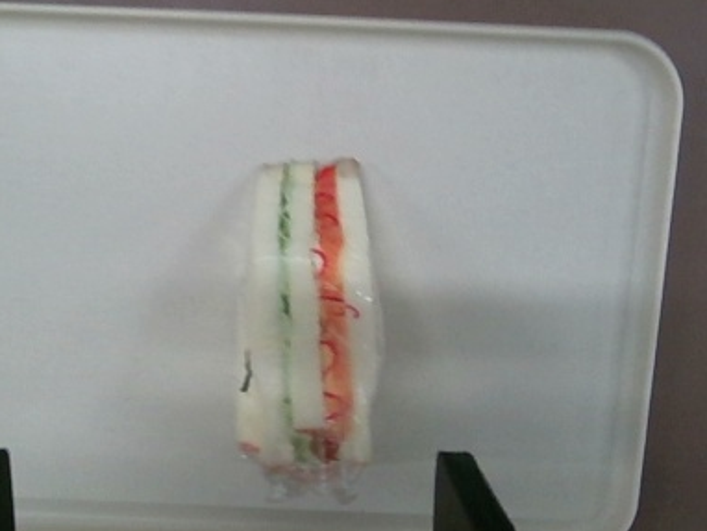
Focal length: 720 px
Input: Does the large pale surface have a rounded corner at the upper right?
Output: Yes, its upper right corner is rounded.
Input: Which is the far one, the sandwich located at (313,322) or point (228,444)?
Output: point (228,444)
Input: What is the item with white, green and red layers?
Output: A wrapped sandwich
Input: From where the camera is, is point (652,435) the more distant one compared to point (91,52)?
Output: yes
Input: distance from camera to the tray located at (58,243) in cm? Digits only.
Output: 34.0
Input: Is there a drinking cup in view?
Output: No, there is no drinking cup in view.
